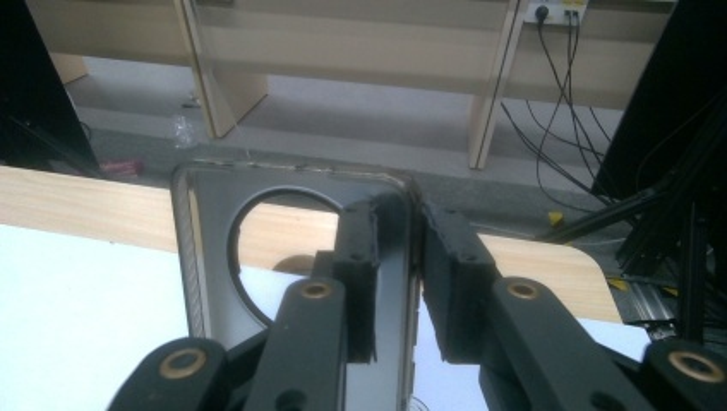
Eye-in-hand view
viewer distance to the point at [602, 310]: 0.283 m
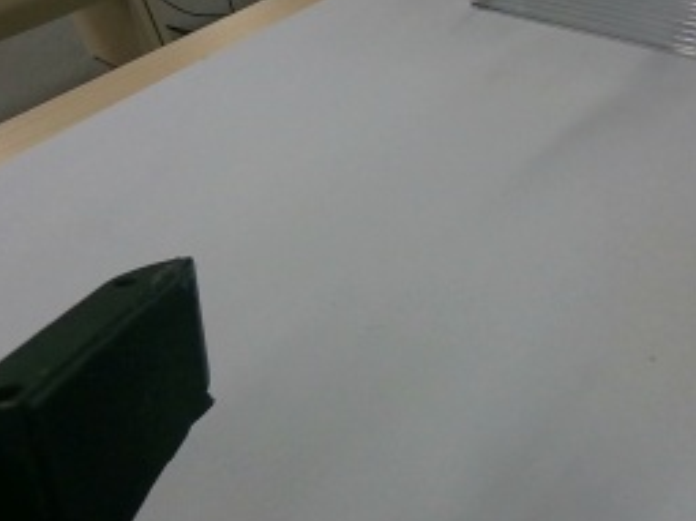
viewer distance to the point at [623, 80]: 0.322 m
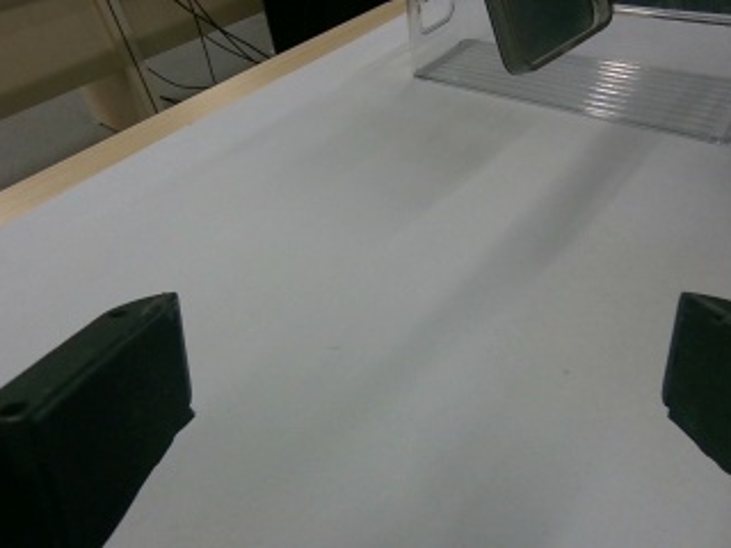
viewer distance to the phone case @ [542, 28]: 0.210 m
